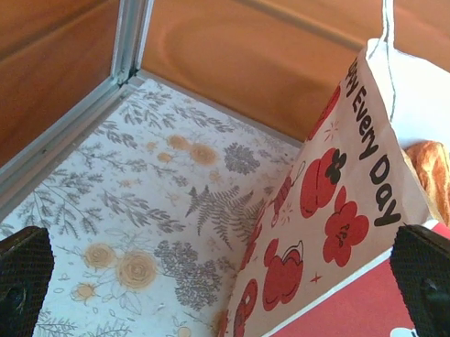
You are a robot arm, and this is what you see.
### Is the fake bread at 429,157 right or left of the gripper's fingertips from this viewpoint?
right

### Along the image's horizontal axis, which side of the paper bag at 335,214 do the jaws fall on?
left

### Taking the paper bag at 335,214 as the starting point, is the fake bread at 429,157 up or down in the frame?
up

